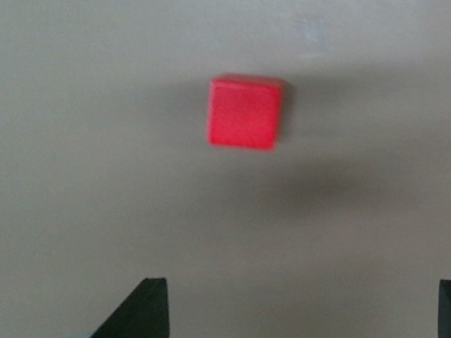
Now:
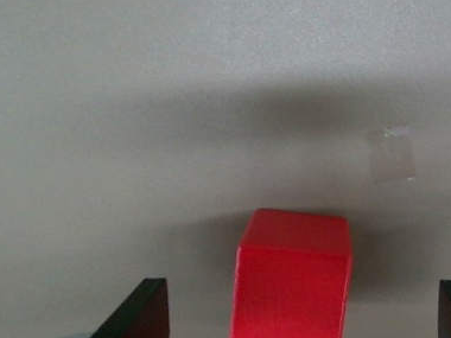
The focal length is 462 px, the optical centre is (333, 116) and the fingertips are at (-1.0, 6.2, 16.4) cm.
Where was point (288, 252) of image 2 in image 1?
[241, 85]
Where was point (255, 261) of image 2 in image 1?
[222, 90]
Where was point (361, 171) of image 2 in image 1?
[291, 49]
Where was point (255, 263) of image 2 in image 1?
[222, 91]
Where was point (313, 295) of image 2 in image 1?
[257, 110]
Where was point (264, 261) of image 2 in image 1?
[227, 90]
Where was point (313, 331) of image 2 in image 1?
[258, 132]
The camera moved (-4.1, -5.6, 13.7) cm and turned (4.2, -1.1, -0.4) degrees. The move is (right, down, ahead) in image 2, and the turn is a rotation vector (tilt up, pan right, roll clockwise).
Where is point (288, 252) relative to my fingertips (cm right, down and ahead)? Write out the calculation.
Match in image 1: (241, 85)
Lens distortion: small
Corrected for the turn = (241, 85) rotated by (-4.2, 1.1, 0.4) degrees = (250, 118)
Shift in y = 118 - 252 = -134 px
Pixels from centre = 118 - 116 = 2 px
Depth = (focal length · move down - pixels from centre · move ahead) / shift = (462 · (-5.6) - 2 · 13.7) / (-134) = (-2587.2 - 27.4) / (-134) = -2614.6 / (-134) = 19.5 cm
Right of the camera = (x - centre x) · depth / focal length = (288 - 333) · 19.5 / 462 = -1.9 cm
Down from the camera = (y - centre y) · depth / focal length = (252 - 116) · 19.5 / 462 = 5.7 cm
From the fingertips = (right, down, depth) - fingertips = (-1.9, 5.7, 19.5) - (-1.0, 6.2, 16.4) = (-0.9, -0.5, 3.1) cm
If I closed now, would that point be between the fingertips? no
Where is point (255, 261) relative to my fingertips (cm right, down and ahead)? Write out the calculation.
Match in image 1: (222, 90)
Lens distortion: small
Corrected for the turn = (222, 90) rotated by (-4.2, 1.1, 0.4) degrees = (232, 123)
Shift in y = 123 - 261 = -138 px
Pixels from centre = 123 - 116 = 7 px
Depth = (focal length · move down - pixels from centre · move ahead) / shift = (462 · (-5.6) - 7 · 13.7) / (-138) = (-2587.2 - 95.9) / (-138) = -2683.1 / (-138) = 19.4 cm
Right of the camera = (x - centre x) · depth / focal length = (255 - 333) · 19.4 / 462 = -3.3 cm
Down from the camera = (y - centre y) · depth / focal length = (261 - 116) · 19.4 / 462 = 6.1 cm
From the fingertips = (right, down, depth) - fingertips = (-3.3, 6.1, 19.4) - (-1.0, 6.2, 16.4) = (-2.3, -0.1, 3.0) cm
If I closed now, would that point be between the fingertips? no
